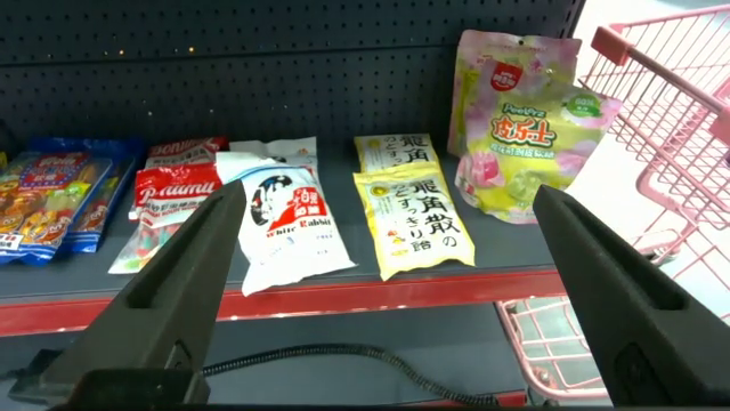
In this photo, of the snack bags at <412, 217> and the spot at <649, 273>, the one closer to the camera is the spot at <649, 273>.
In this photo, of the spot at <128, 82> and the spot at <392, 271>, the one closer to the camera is the spot at <392, 271>.
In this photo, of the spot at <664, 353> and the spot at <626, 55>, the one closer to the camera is the spot at <664, 353>.
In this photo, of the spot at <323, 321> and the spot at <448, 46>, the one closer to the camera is the spot at <448, 46>.
